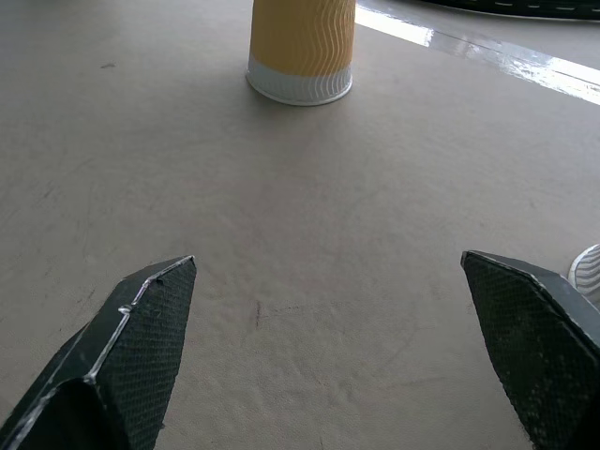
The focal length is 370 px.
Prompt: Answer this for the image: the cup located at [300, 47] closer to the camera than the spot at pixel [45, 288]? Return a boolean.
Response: False

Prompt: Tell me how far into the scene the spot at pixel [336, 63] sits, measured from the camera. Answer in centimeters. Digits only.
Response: 23.2

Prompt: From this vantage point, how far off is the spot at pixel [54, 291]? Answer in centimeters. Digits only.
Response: 14.2

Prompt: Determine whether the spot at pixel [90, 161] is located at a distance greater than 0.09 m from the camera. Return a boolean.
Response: True

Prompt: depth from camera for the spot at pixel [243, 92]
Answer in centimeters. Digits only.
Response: 23.6

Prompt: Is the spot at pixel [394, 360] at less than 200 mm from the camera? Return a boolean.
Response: True

